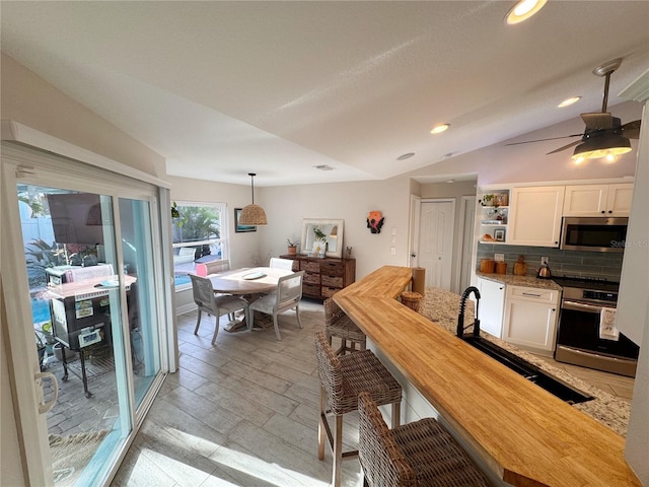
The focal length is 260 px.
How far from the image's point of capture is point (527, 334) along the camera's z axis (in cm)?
317

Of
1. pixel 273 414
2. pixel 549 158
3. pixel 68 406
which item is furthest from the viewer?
pixel 549 158

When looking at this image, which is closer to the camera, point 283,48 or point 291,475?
point 283,48

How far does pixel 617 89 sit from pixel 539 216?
140cm

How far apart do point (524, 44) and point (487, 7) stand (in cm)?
57

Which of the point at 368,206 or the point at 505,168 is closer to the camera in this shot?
the point at 505,168

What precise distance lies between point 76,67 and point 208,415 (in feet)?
8.00

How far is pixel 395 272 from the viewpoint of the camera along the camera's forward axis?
9.15ft

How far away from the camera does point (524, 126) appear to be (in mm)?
3160

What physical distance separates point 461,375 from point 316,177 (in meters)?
3.85

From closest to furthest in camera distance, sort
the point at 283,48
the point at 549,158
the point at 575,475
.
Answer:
the point at 575,475 < the point at 283,48 < the point at 549,158

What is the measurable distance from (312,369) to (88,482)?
1.81 meters

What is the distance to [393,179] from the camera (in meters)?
4.48

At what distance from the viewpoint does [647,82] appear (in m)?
0.64

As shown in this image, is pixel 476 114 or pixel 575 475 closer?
pixel 575 475

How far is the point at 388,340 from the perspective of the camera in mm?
1290

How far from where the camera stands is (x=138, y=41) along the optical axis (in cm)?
92

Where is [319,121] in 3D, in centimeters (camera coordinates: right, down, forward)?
(-3, -87, 181)

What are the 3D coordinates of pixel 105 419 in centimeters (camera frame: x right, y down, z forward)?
(-155, 125, 182)

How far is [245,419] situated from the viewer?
2.12 metres

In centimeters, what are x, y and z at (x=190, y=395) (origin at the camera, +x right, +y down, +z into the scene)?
(-126, 142, 240)

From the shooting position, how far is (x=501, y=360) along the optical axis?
1.44 m

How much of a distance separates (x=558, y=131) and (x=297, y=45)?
4016mm
